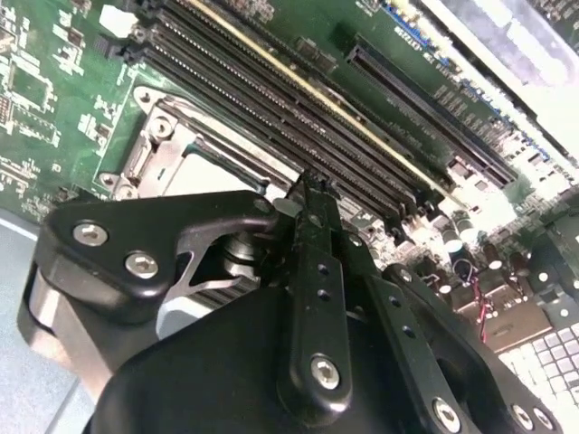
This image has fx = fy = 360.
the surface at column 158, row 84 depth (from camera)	15.1 cm.
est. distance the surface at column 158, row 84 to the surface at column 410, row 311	13.2 cm.
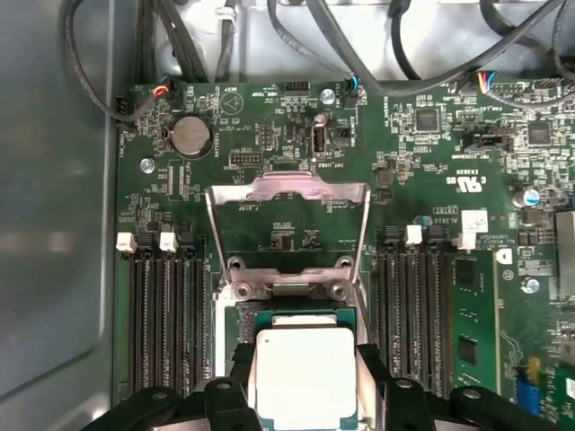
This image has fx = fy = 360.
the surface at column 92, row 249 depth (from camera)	16.8 cm.
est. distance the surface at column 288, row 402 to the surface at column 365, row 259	7.6 cm.
